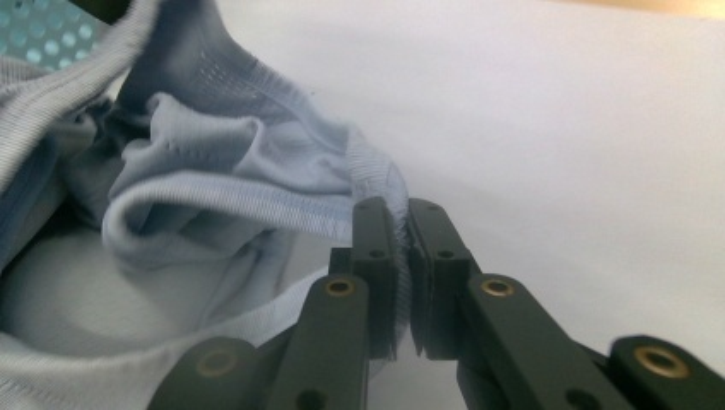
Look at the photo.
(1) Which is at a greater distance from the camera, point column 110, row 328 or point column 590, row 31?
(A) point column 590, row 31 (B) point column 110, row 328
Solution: A
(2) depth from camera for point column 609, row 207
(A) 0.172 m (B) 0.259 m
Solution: A
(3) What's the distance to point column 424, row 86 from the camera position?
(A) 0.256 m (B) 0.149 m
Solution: A
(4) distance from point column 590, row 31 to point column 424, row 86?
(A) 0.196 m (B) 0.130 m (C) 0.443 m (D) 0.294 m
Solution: B
